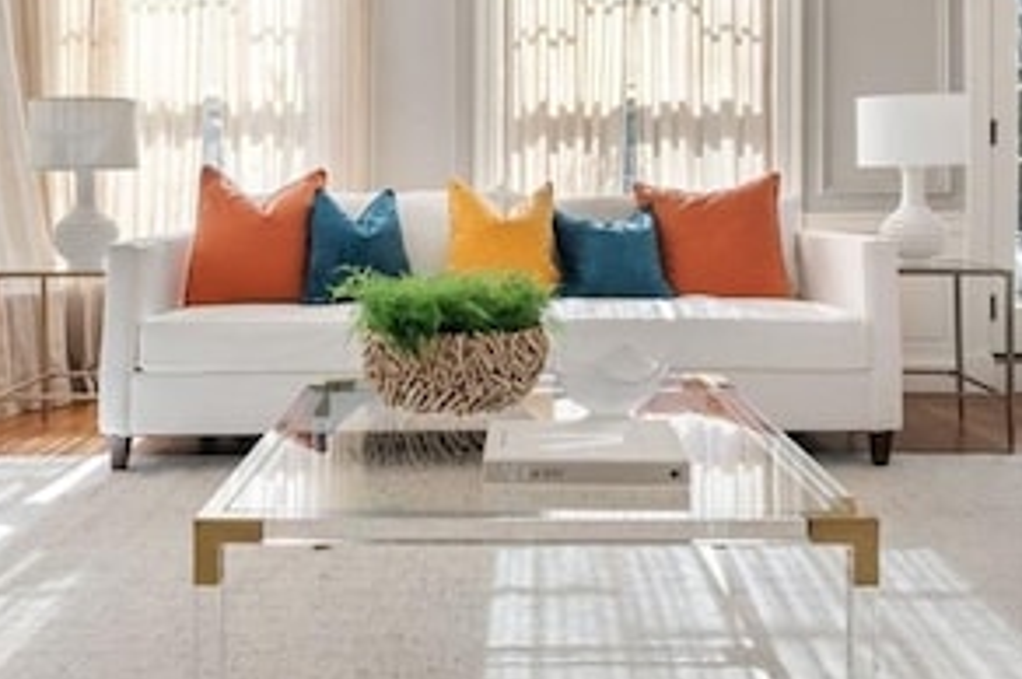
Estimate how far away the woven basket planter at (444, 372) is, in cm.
236.5
